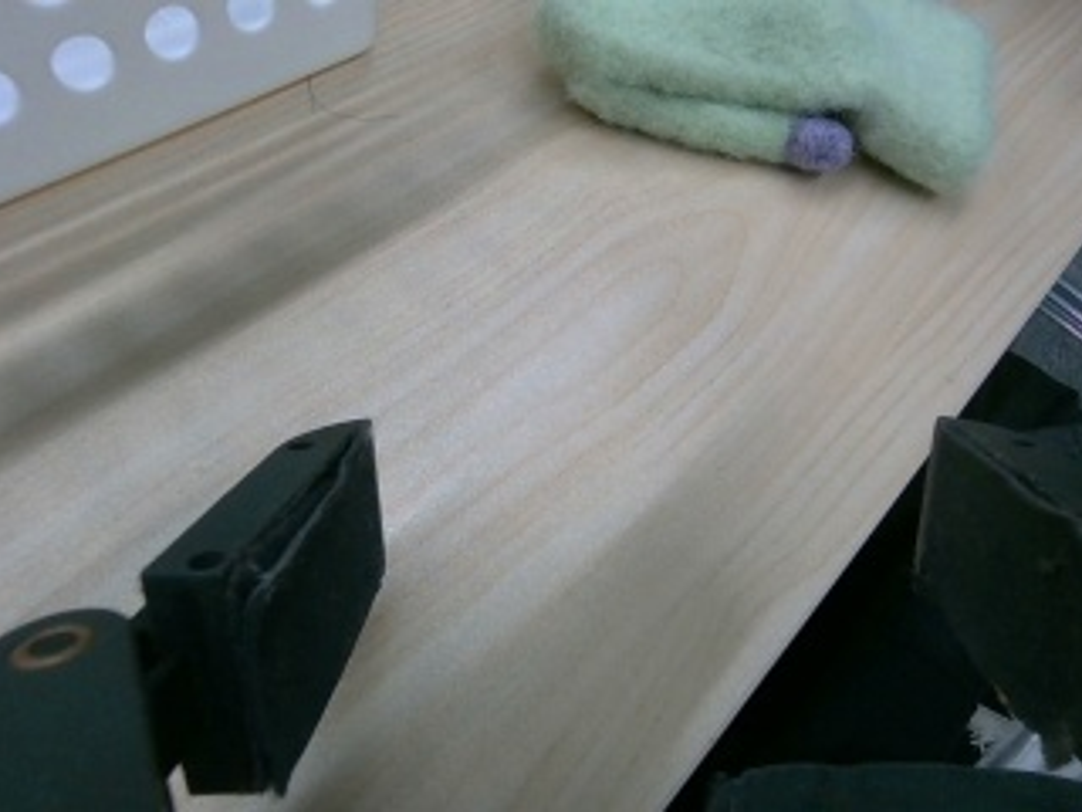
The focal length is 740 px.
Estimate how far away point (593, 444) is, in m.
0.130
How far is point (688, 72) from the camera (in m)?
0.159
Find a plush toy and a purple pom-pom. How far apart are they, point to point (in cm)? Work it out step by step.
Plush toy: at (796, 82), depth ≈ 16.2 cm
Purple pom-pom: at (819, 140), depth ≈ 16.6 cm
Difference in the image plane ≈ 1.3 cm
Depth difference = 16.6 − 16.2 = 0.4 cm
Total distance = √(difference in the image plane² + depth difference²) = √(1.3² + 0.4²) = 1.4 cm
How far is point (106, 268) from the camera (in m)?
0.125
